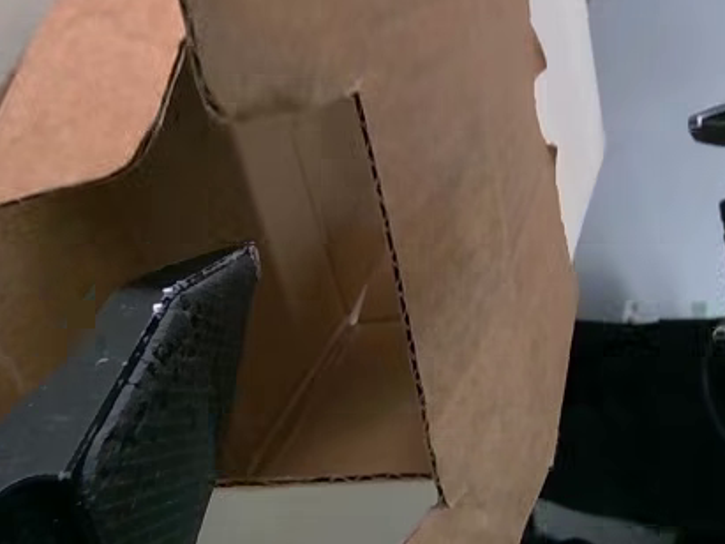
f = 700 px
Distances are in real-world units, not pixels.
line length the spot at (161, 311) to the spot at (471, 490):
3 inches
camera range to the spot at (337, 355):
7 inches
the spot at (471, 490) depth estimate:
5 inches
the spot at (170, 454) distance to camera:
3 inches
spatial distance the spot at (170, 454) to the spot at (337, 355):
5 inches
real distance the spot at (216, 37) to the spot at (187, 272):
1 inch
the spot at (187, 272) range from camera:
3 inches
